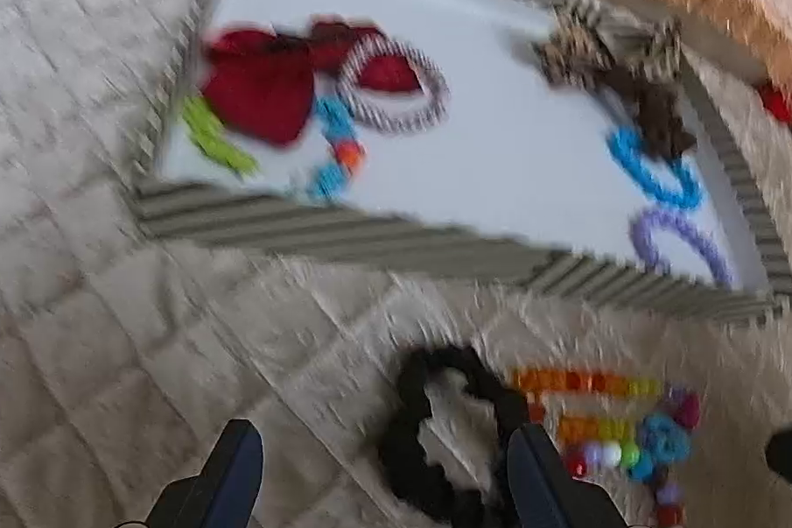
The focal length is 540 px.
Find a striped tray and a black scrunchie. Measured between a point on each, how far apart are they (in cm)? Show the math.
Striped tray: at (212, 214), depth ≈ 17.0 cm
Black scrunchie: at (421, 482), depth ≈ 15.9 cm
Gap in the image plane ≈ 10.8 cm
Depth gap = 17.0 − 15.9 = 1.1 cm
Total distance = √(gap in the image plane² + depth gap²) = √(10.8² + 1.1²) = 10.9 cm
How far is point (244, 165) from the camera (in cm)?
20.1
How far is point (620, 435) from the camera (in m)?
0.193
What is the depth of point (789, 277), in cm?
24.7
